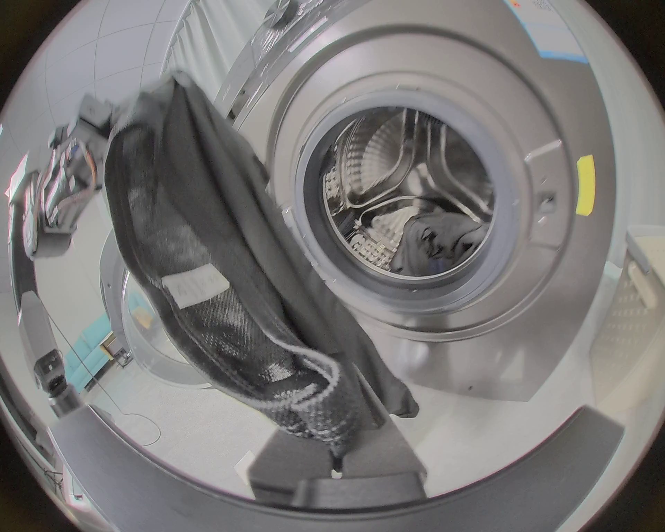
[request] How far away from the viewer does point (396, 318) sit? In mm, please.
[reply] The camera is separated from point (396, 318) by 322 mm.
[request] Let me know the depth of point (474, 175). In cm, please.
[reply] The distance between the lens and point (474, 175) is 33 cm.
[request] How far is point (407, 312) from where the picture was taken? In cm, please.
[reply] Along the camera's viewing axis, point (407, 312) is 30 cm out.
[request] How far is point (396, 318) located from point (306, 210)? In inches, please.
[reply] The 3D distance between point (396, 318) and point (306, 210) comes to 10 in.
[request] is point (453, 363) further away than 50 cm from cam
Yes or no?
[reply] No.
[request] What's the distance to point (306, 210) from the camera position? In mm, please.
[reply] Along the camera's viewing axis, point (306, 210) is 307 mm out.
